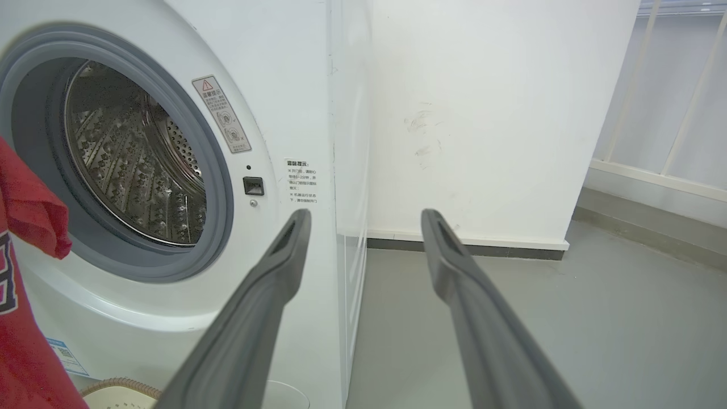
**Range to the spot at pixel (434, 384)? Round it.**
59 cm

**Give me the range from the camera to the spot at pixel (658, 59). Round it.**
104 cm

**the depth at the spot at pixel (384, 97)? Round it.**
85 cm

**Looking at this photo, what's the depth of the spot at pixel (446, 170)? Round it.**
91 cm

